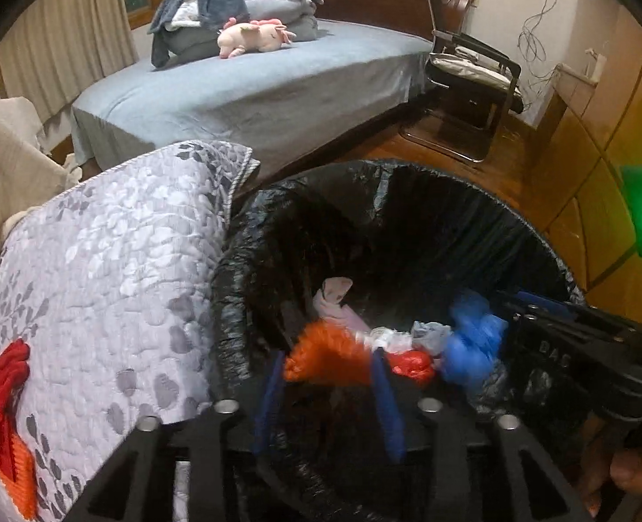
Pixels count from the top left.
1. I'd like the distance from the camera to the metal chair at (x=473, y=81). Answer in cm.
about 85.2 centimetres
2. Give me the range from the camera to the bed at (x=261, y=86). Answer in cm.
about 59.9 centimetres
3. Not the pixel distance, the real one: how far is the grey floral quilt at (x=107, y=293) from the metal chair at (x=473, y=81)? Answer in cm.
about 136.3 centimetres
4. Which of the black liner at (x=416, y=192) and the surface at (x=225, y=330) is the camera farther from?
the black liner at (x=416, y=192)
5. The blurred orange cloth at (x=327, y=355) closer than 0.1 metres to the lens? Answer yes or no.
no
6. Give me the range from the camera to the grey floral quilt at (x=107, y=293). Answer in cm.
about 19.0 centimetres
